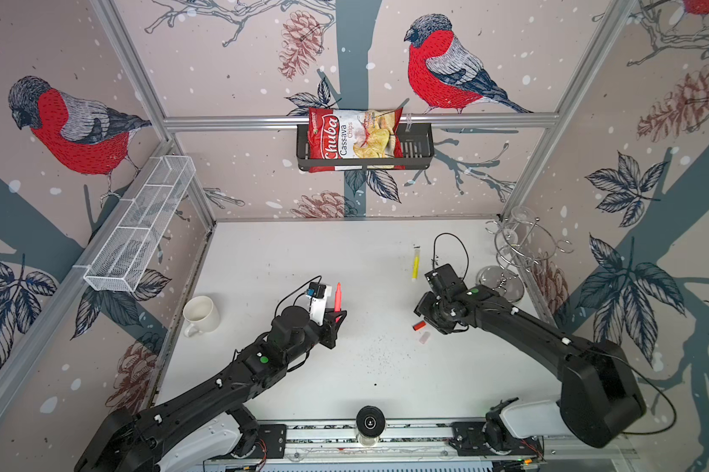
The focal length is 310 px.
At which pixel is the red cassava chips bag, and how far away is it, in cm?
(334, 133), 89.1 cm
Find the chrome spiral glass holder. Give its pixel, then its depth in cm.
(524, 244), 115.2 cm
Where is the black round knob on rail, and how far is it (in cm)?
(370, 421), 67.2 cm
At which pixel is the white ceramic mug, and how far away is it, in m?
(201, 314), 0.894 m
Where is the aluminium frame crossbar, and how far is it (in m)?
(170, 122), 0.937 m
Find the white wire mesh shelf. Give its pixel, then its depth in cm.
(118, 267), 70.7 cm
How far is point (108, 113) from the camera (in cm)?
76.3
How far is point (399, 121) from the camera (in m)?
0.897
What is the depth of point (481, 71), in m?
0.871
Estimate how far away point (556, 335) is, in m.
0.493
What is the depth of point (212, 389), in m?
0.511
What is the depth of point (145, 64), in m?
0.831
